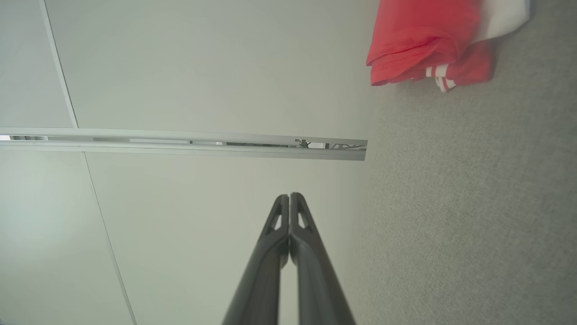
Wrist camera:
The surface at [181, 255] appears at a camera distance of 86.9cm.
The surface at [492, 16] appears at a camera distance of 15.4cm.
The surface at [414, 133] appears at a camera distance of 25.1cm.
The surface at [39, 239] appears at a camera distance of 82.2cm.
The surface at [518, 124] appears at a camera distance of 13.6cm.
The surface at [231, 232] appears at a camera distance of 84.3cm.
